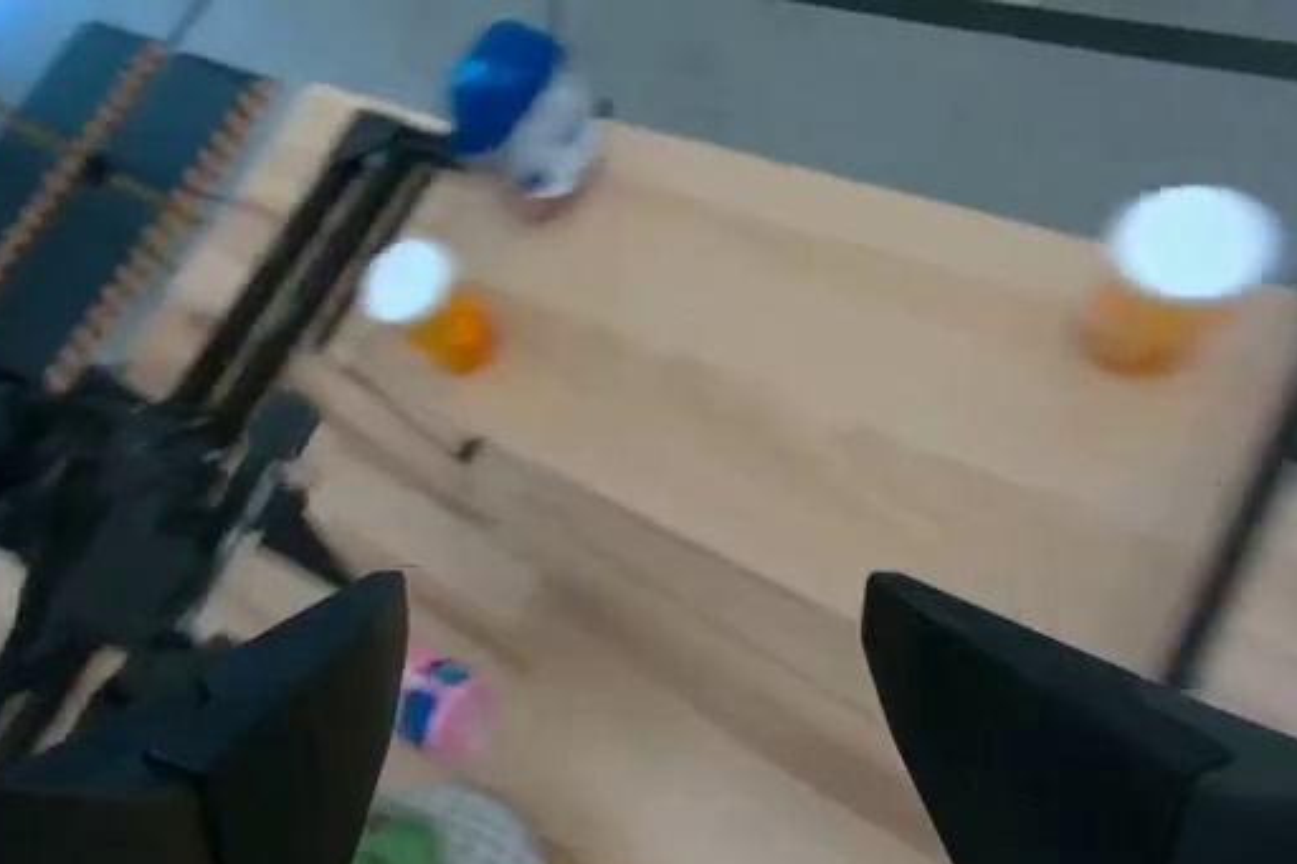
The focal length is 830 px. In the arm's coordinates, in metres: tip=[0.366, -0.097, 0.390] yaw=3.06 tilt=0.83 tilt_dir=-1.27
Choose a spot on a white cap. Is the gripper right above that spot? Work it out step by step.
White cap: pixel (1194, 239)
Where the gripper would land: (841, 736)
Gap right in the picture ≈ 0.140 m
Gap up in the picture ≈ 0.151 m
Picture right, in the arm's axes = (cos(yaw), sin(yaw)) = (cos(3.06), sin(3.06)) = (-0.997, 0.082)
Picture up, in the arm's axes = (-sin(yaw), cos(yaw)) = (-0.082, -0.997)
Move = gap right * picture right + gap up * picture up = 0.140 * (-0.997, 0.082) + 0.151 * (-0.082, -0.997) = (-0.152, -0.139) m
New position = tip + move = (0.366, -0.097) + (-0.152, -0.139) = (0.214, -0.236) m
Length of the move = sqrt((-0.152)^2 + (-0.139)^2) = 0.206 m
Lined up (within 0.02 m)? 0.206 >= 0.02, so no
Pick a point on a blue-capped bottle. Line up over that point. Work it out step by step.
Blue-capped bottle: pixel (525, 135)
Where the gripper would land: (841, 736)
Gap right in the picture ≈ -0.107 m
Gap up in the picture ≈ 0.279 m
Picture right, in the arm's axes = (cos(yaw), sin(yaw)) = (cos(3.06), sin(3.06)) = (-0.997, 0.082)
Picture up, in the arm's axes = (-sin(yaw), cos(yaw)) = (-0.082, -0.997)
Move = gap right * picture right + gap up * picture up = -0.107 * (-0.997, 0.082) + 0.279 * (-0.082, -0.997) = (0.084, -0.287) m
New position = tip + move = (0.366, -0.097) + (0.084, -0.287) = (0.450, -0.384) m
Length of the move = sqrt(0.084^2 + (-0.287)^2) = 0.299 m
Already lined up (within 0.02 m)? 0.299 >= 0.02, so no
